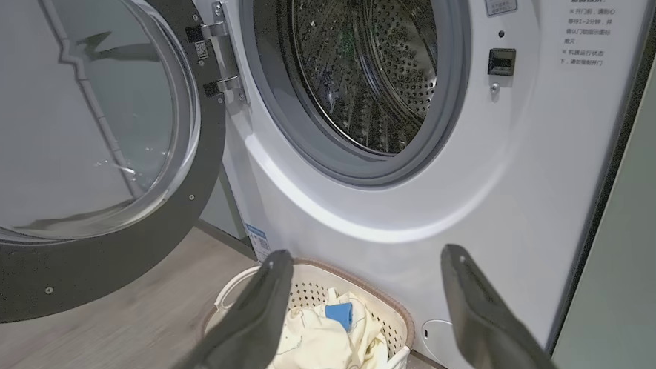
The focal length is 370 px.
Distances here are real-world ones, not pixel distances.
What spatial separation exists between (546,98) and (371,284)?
381mm

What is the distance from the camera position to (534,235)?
0.336 m

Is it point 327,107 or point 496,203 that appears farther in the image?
point 327,107

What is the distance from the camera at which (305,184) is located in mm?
593

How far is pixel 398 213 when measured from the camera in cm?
47.5

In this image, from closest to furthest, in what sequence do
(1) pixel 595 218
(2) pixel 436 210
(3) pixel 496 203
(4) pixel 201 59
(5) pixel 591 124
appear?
(5) pixel 591 124 < (1) pixel 595 218 < (3) pixel 496 203 < (2) pixel 436 210 < (4) pixel 201 59

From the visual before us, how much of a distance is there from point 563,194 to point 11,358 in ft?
3.360

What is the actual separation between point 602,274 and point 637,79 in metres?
0.176

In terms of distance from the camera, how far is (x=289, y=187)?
2.006ft

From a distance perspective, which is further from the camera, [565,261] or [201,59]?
[201,59]

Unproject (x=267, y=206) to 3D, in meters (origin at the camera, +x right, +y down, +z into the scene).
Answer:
(-0.109, 0.042, 0.677)

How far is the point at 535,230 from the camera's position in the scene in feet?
1.089

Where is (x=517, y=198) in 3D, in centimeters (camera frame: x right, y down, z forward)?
(18.1, 1.3, 33.1)

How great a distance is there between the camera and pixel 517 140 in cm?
31.3

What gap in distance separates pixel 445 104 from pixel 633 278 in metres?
0.235

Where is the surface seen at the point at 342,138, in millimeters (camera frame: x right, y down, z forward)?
(22, -67, 542)

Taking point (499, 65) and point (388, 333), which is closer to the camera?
point (499, 65)

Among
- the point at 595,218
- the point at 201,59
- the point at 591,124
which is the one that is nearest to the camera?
the point at 591,124

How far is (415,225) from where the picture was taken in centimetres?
45.8

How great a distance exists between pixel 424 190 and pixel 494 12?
20.4cm

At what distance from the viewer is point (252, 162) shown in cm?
64.0

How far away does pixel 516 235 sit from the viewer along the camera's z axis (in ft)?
1.147

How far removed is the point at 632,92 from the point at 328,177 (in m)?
0.385
